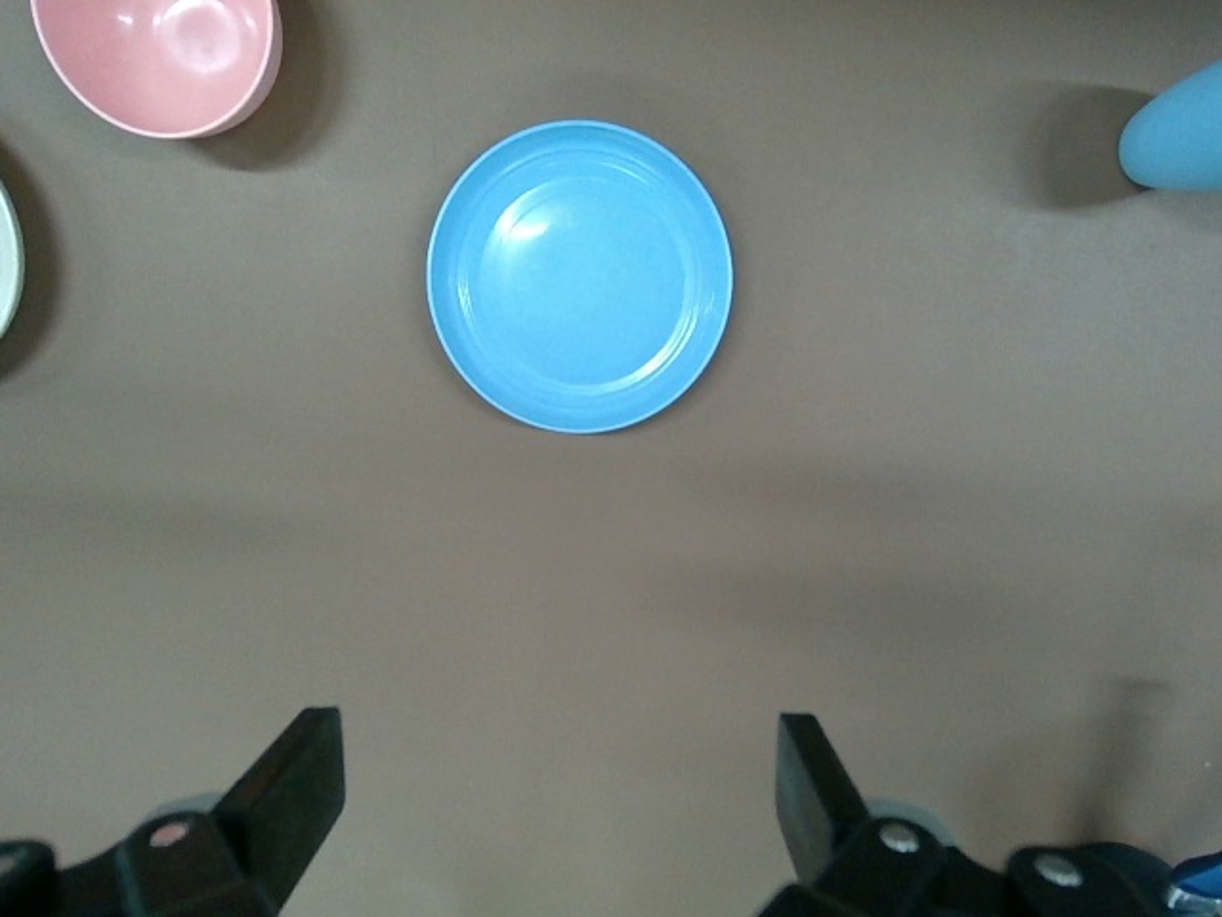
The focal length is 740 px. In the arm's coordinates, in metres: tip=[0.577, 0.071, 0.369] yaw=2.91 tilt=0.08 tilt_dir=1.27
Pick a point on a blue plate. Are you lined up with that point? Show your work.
Blue plate: pixel (583, 272)
Spot straight below the gripper: (598, 445)
Error right in the image ≈ -0.008 m
Error up in the image ≈ 0.119 m
Image right, in the arm's axes = (cos(yaw), sin(yaw)) = (cos(2.91), sin(2.91)) = (-0.973, 0.230)
Image up, in the arm's axes = (-sin(yaw), cos(yaw)) = (-0.230, -0.973)
Move = error right · image right + error up · image up = -0.008 · (-0.973, 0.230) + 0.119 · (-0.230, -0.973) = (-0.020, -0.118) m
New position = tip + move = (0.577, 0.071) + (-0.020, -0.118) = (0.557, -0.047) m
Distance to move = √((-0.020)² + (-0.118)²) = 0.120 m
Lined up (within 0.02 m)? 0.120 ≥ 0.02, so no
